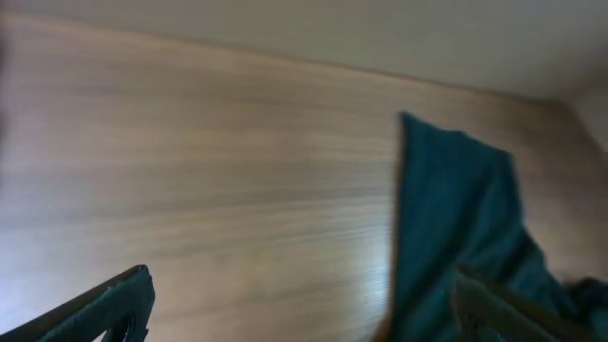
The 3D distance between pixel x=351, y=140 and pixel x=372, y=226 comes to 12 cm.
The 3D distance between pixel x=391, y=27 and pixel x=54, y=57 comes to 42 cm.
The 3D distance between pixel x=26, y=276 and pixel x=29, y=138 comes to 12 cm.
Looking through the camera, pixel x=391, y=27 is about 44 cm away.
